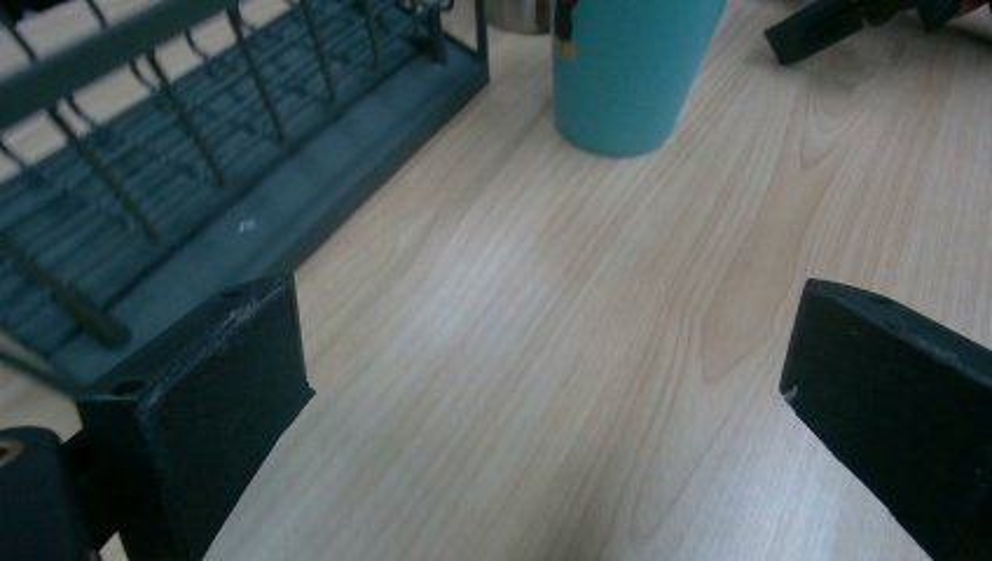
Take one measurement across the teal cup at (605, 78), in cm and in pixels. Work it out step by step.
True size ~ 5.8 cm
Edge pixels: (555, 78), (693, 78)
Size in the image = 693 - 555 = 138 px
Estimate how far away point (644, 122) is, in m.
0.223
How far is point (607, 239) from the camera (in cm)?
21.1
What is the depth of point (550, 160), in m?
0.241
